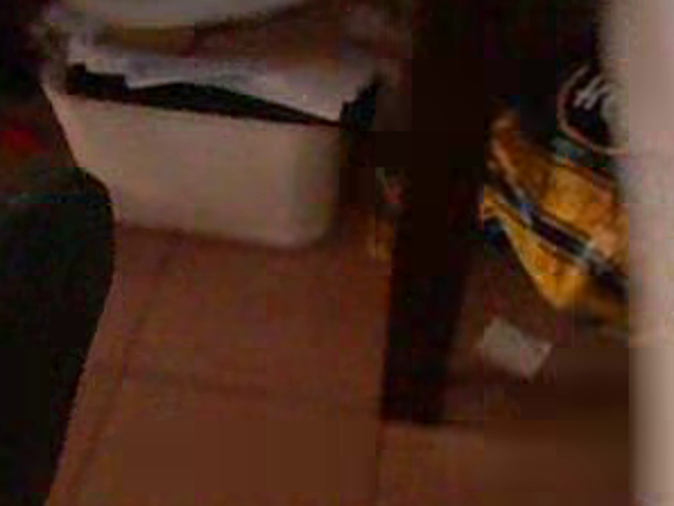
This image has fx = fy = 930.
**Work out how far the spot at pixel <528, 170> is from the camera's viewpoint. Use inches.**
32.1 in.

**Checking: how far is the white bin seen at <211, 86> from my camera right now (inches)?**
33.8 in.

**Guess how far the spot at pixel <505, 321> is from the lens. Use inches.**
36.0 in.

